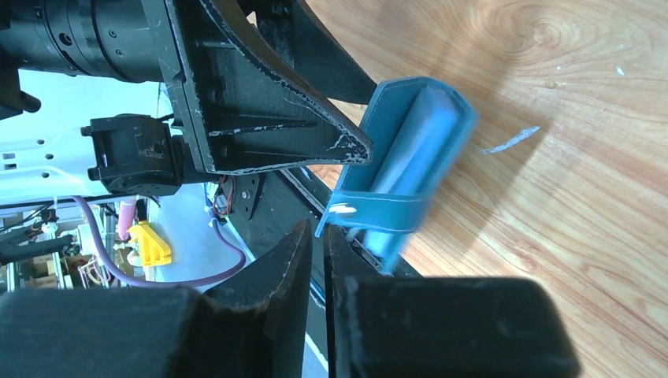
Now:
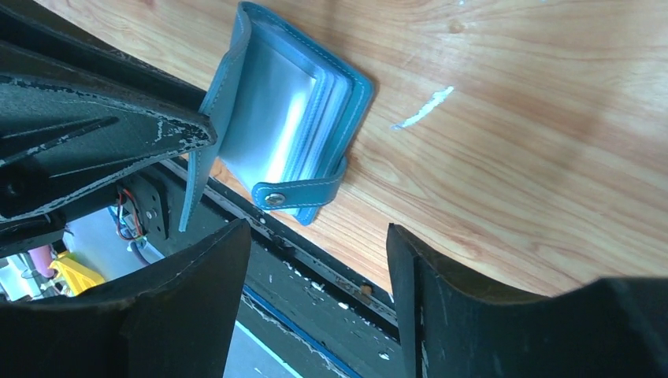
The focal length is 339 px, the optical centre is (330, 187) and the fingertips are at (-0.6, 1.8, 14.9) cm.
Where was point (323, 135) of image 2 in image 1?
[429, 156]
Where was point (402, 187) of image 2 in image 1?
[478, 201]
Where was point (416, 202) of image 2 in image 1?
[488, 216]
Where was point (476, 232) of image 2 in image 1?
[535, 248]
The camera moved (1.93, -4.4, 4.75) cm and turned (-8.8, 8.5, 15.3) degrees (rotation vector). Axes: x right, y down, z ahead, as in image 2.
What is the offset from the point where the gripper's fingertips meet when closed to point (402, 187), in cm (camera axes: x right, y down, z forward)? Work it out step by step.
Match in image 1: (478, 201)
Lens distortion: small
Corrected for the turn = (478, 201) rotated by (8.8, -8.5, -15.3) degrees = (415, 118)
Disparity in y = 118 - 187 = -69 px
Pixels from centre = 118 - 187 = -69 px
Depth = (focal length * move down - pixels from centre * move ahead) / disparity = (339 * (-4.4) - (-69) * 4.75) / (-69) = (-1491.6 - (-327.75)) / (-69) = -1163.85 / (-69) = 16.9 cm
Right of the camera = (x - centre x) * depth / focal length = (402 - 330) * 16.9 / 339 = 3.6 cm
Down from the camera = (y - centre y) * depth / focal length = (187 - 187) * 16.9 / 339 = 0.0 cm
From the fingertips = (right, down, depth) - fingertips = (3.6, 0.0, 16.9) - (-0.6, 1.8, 14.9) = (4.2, -1.8, 2.0) cm
Between the fingers? no
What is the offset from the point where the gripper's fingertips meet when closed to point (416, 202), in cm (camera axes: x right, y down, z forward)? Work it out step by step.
Match in image 1: (488, 216)
Lens distortion: small
Corrected for the turn = (488, 216) rotated by (8.8, -8.5, -15.3) degrees = (427, 130)
Disparity in y = 130 - 202 = -72 px
Pixels from centre = 130 - 187 = -57 px
Depth = (focal length * move down - pixels from centre * move ahead) / disparity = (339 * (-4.4) - (-57) * 4.75) / (-72) = (-1491.6 - (-270.75)) / (-72) = -1220.85 / (-72) = 17.0 cm
Right of the camera = (x - centre x) * depth / focal length = (416 - 330) * 17.0 / 339 = 4.3 cm
Down from the camera = (y - centre y) * depth / focal length = (202 - 187) * 17.0 / 339 = 0.8 cm
From the fingertips = (right, down, depth) - fingertips = (4.3, 0.8, 17.0) - (-0.6, 1.8, 14.9) = (4.9, -1.0, 2.1) cm
Between the fingers? no
